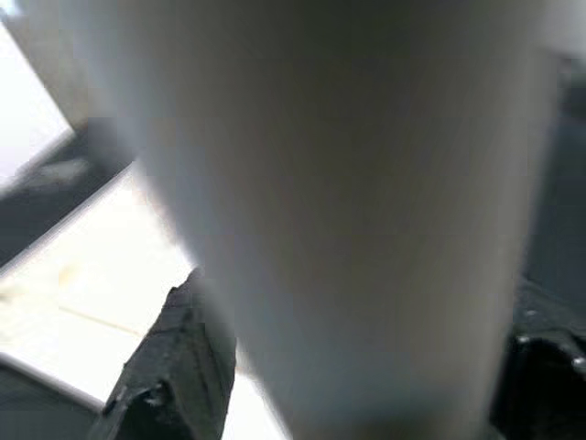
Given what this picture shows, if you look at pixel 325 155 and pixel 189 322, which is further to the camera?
pixel 189 322

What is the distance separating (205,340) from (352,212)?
0.042 meters

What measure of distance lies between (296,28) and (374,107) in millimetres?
12

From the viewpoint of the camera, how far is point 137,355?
6.6 cm

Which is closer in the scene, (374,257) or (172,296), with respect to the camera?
(374,257)

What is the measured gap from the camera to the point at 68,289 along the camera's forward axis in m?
0.240

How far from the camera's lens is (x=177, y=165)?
0.152ft

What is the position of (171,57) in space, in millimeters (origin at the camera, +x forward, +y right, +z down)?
(40, -13, -17)

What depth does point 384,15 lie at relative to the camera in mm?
38

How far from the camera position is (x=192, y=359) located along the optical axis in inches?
2.58

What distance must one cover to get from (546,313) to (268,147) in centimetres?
5.6

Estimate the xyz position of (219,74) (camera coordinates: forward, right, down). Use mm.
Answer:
(40, -8, -15)

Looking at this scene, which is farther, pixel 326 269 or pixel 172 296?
pixel 172 296

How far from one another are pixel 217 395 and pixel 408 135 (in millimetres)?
60

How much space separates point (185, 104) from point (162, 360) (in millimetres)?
43

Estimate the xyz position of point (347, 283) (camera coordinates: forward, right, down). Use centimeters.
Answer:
(5.1, 0.7, 0.9)

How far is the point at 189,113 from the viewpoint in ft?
0.138

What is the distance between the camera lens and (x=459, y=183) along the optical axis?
47mm

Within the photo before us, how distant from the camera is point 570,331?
0.059 meters

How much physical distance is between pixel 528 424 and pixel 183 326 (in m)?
0.061

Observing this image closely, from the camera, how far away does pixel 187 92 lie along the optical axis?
41 millimetres
